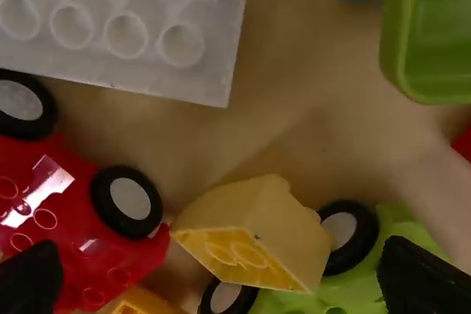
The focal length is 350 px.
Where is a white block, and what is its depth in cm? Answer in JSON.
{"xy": [82, 26], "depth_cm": 10.3}
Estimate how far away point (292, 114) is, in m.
0.116
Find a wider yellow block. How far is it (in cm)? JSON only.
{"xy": [246, 230], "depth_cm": 9.7}
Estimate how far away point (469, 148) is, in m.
0.107
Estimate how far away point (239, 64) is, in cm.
11.2
